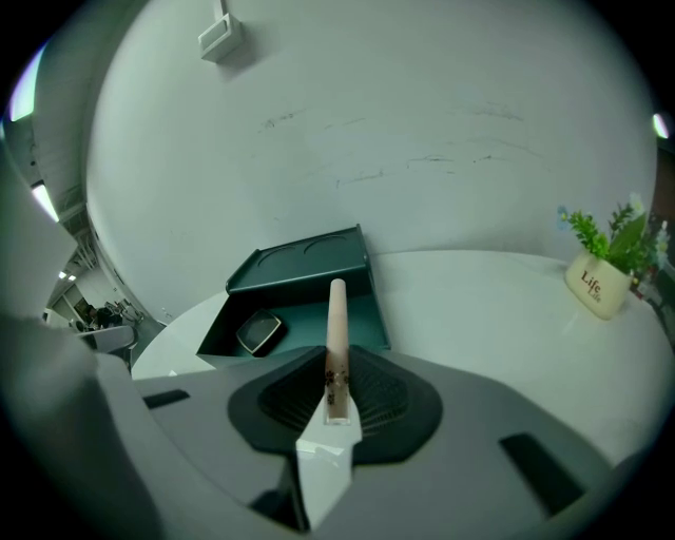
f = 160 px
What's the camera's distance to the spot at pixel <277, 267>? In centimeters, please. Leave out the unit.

27.1

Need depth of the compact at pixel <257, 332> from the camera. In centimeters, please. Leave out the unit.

21.1

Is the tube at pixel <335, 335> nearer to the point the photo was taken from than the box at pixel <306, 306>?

Yes.

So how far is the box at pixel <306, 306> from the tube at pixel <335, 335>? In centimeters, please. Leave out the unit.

15.0

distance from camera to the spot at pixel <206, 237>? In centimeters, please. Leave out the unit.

41.0

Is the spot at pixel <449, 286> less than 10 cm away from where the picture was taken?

No.

